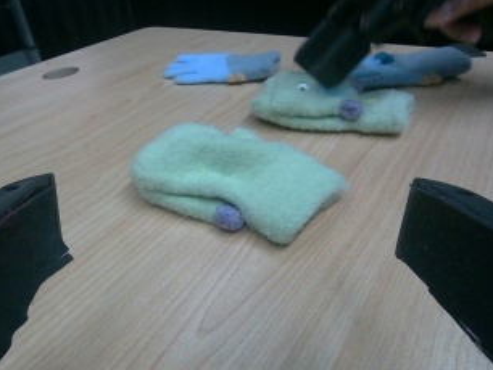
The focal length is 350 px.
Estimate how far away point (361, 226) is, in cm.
18.1
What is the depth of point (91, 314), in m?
0.153
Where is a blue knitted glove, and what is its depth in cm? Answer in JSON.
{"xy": [216, 68], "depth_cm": 38.6}
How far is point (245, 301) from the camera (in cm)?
15.1
